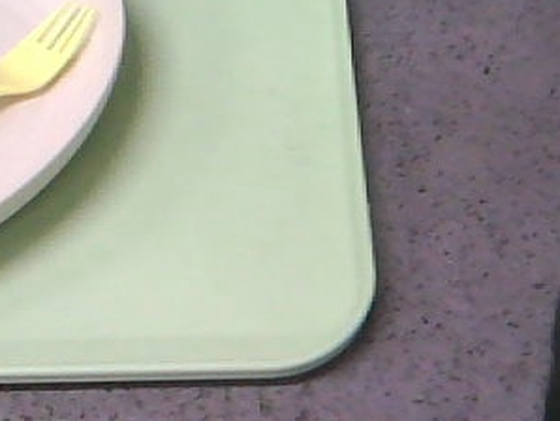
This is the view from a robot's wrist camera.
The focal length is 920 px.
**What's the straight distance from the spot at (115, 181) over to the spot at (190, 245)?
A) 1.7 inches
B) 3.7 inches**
A) 1.7 inches

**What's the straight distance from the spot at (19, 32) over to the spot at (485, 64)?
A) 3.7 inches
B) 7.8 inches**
B) 7.8 inches

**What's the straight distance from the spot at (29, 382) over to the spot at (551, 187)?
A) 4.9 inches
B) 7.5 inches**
B) 7.5 inches

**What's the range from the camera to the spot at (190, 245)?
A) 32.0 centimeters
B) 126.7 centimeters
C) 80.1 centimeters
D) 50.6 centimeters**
A) 32.0 centimeters

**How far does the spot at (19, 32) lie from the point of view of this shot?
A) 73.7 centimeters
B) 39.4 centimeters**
B) 39.4 centimeters

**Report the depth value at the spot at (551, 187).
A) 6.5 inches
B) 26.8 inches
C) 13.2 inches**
C) 13.2 inches

